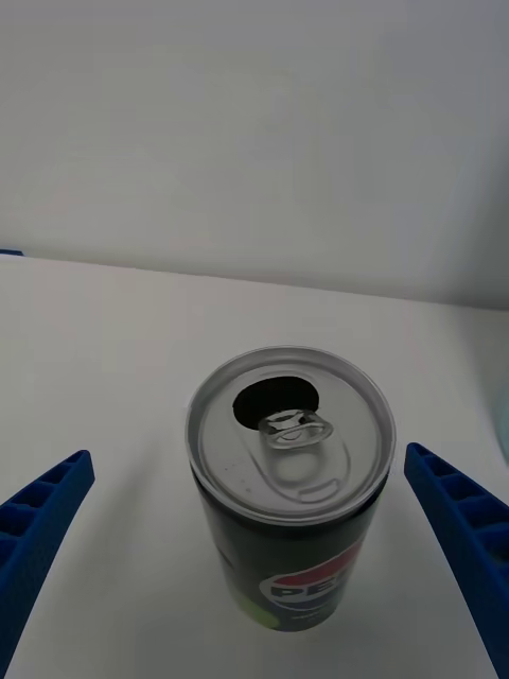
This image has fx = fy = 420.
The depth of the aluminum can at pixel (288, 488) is 93 mm.
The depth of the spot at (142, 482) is 205 mm.
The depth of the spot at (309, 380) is 116 mm.
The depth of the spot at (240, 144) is 263 mm.
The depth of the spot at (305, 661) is 150 mm.
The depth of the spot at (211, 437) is 104 mm.
